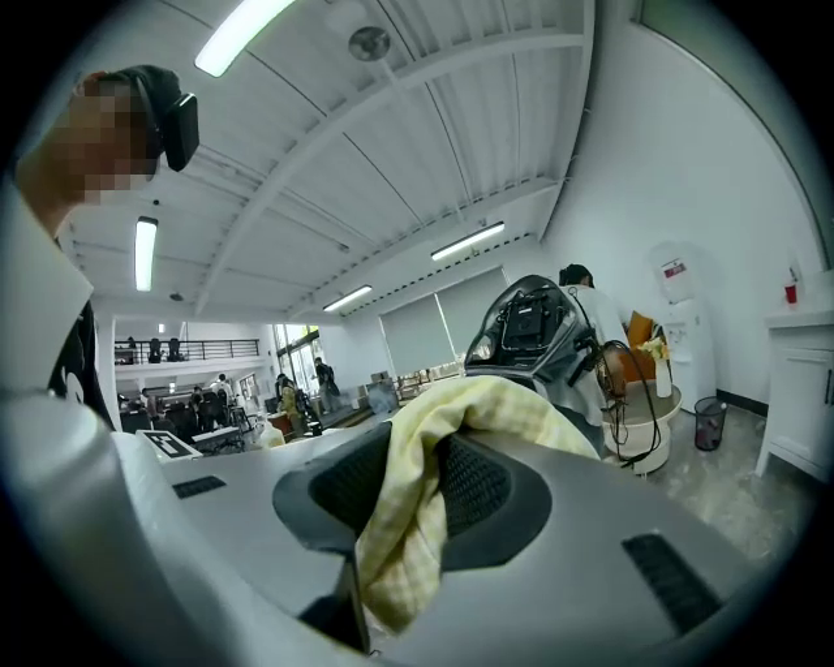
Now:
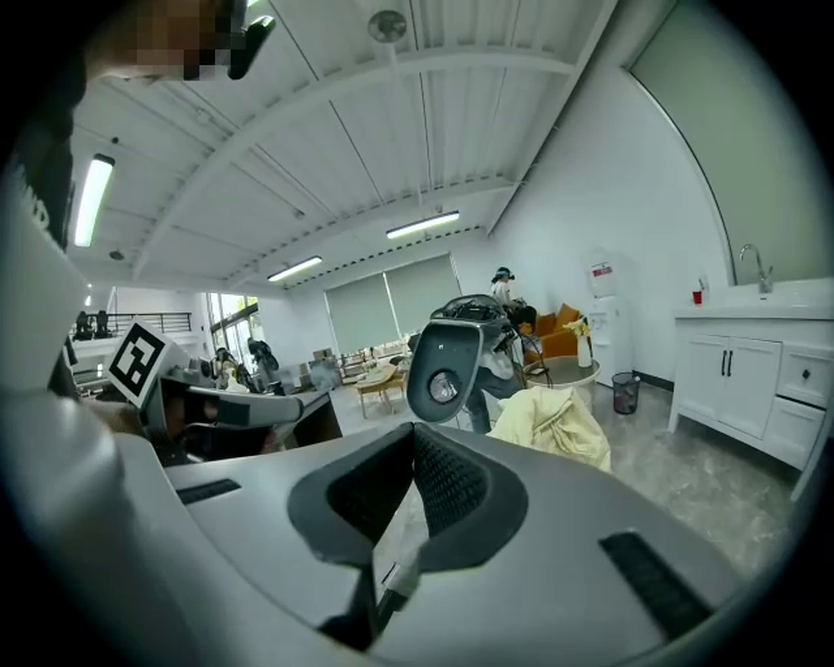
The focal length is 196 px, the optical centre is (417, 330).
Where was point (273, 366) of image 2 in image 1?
[333, 390]
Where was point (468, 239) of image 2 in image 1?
[519, 248]
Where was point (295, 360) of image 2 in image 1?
[353, 382]
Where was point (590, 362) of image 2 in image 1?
[671, 391]
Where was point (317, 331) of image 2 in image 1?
[374, 354]
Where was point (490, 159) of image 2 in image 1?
[526, 160]
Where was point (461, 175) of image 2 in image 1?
[500, 182]
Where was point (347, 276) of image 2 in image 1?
[400, 300]
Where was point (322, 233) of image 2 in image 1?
[369, 263]
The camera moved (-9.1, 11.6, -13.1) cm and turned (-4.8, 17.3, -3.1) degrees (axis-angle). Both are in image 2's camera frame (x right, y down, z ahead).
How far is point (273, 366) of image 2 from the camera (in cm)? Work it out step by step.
Match in image 1: (333, 390)
Lens distortion: too large to triangulate
Estimated depth ≈ 392.3 cm
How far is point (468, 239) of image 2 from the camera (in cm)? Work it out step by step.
Match in image 1: (519, 248)
Lens distortion: too large to triangulate
Estimated depth ≈ 419.6 cm
